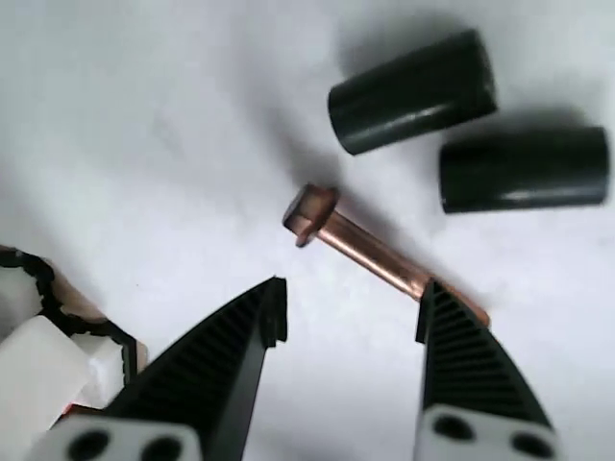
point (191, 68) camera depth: 126 mm.
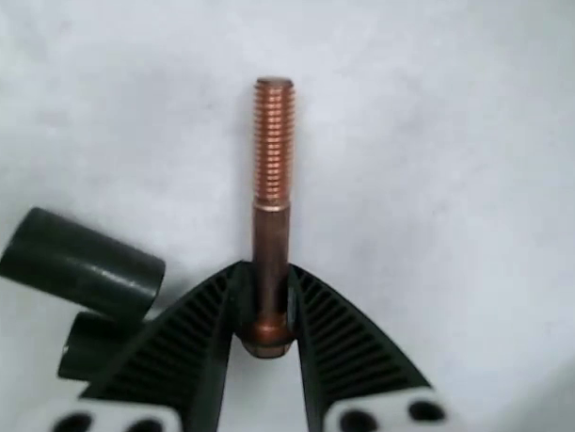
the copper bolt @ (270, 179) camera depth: 106 mm.
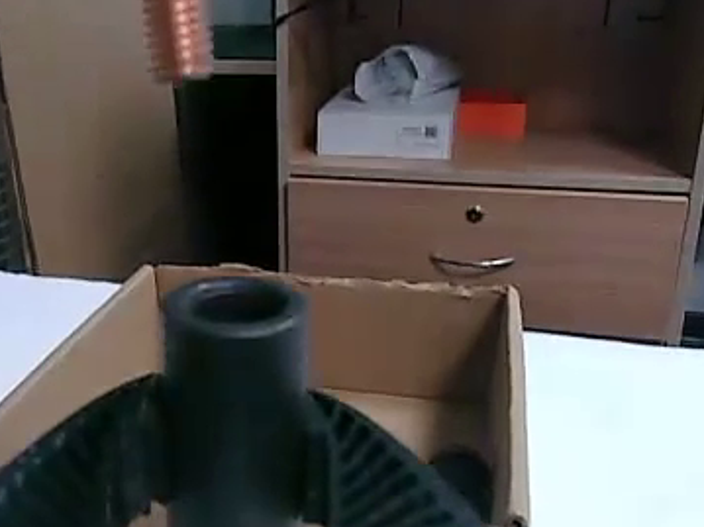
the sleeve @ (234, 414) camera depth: 112 mm.
